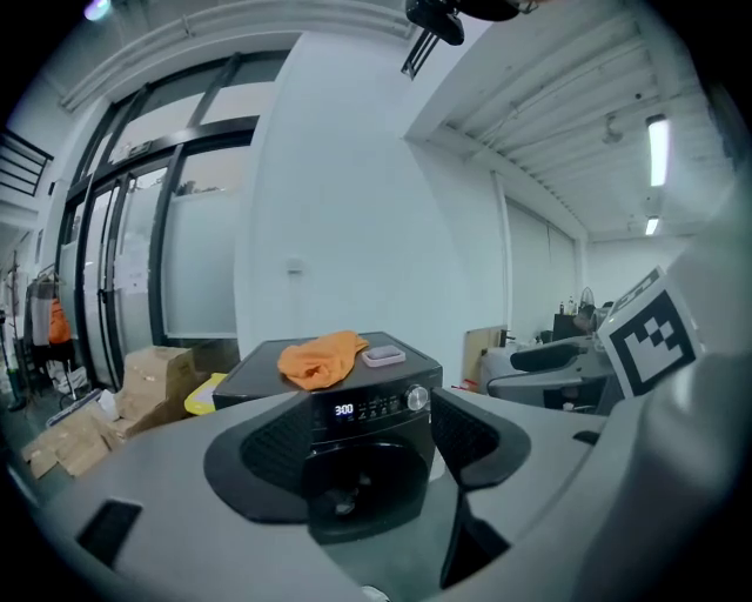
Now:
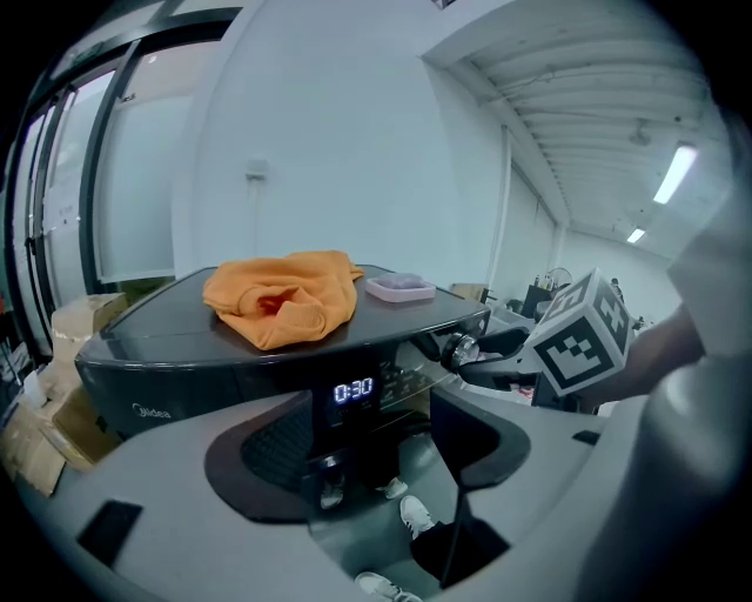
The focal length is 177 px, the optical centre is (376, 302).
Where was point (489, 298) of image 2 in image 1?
[508, 338]
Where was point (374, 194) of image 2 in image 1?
[382, 271]
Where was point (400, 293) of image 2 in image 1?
[379, 361]
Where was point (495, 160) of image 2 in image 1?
[489, 208]
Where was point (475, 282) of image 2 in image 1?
[491, 326]
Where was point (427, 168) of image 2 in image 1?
[424, 239]
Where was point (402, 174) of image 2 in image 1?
[403, 250]
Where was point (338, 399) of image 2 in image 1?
[337, 412]
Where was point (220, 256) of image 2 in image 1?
[272, 328]
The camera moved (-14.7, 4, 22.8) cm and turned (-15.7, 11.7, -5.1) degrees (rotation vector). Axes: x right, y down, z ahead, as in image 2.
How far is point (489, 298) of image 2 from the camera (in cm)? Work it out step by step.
Match in image 1: (508, 338)
Lens distortion: too large to triangulate
Depth by eye ≈ 158.6 cm
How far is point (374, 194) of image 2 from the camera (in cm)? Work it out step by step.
Match in image 1: (382, 271)
Lens distortion: too large to triangulate
Depth by eye ≈ 86.3 cm
